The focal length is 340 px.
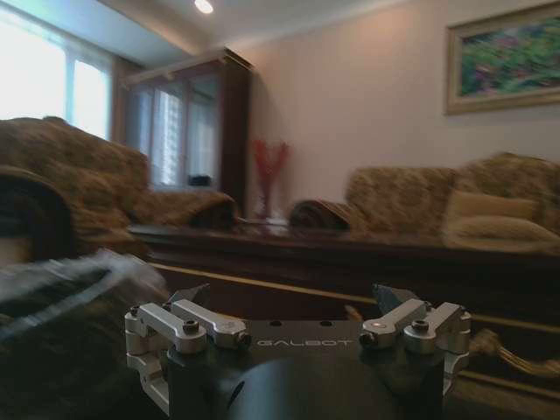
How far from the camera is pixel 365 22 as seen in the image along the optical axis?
9.450 ft

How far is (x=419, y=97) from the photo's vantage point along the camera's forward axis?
2.624 m

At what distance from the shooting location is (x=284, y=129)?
128.28 inches

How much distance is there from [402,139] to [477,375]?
2403mm

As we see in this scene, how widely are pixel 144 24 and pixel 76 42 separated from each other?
0.977 m

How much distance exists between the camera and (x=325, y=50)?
3073mm

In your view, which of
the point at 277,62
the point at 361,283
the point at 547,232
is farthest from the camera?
the point at 277,62

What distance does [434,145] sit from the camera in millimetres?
2552

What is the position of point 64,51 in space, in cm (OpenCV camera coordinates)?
(-221.5, -169.5, 356.0)

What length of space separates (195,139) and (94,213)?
6.034 feet

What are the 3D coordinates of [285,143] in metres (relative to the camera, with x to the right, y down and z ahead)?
(0.095, -0.639, 3.195)

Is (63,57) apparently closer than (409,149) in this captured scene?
No

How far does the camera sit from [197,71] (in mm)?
3322

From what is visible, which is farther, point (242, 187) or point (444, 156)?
point (242, 187)

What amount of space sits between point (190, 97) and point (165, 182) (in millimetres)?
898

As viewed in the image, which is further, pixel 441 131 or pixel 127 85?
pixel 127 85

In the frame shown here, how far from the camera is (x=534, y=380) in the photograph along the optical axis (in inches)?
19.36

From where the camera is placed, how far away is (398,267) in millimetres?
580

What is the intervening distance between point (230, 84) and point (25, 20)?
6.828 ft

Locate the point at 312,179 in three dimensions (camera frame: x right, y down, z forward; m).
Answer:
(0.334, -0.293, 3.076)

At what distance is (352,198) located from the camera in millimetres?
2548

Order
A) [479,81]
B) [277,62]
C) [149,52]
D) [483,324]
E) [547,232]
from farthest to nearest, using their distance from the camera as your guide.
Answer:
[149,52]
[277,62]
[479,81]
[547,232]
[483,324]

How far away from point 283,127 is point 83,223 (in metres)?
2.135
